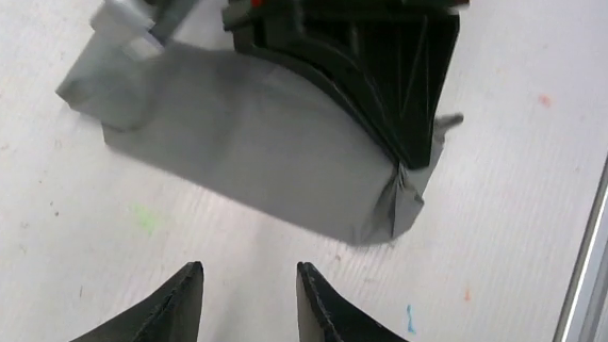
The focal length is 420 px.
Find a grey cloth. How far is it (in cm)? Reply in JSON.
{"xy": [216, 116], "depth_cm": 24.2}
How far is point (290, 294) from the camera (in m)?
0.231
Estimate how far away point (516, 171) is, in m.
0.248
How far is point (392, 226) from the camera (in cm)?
23.9
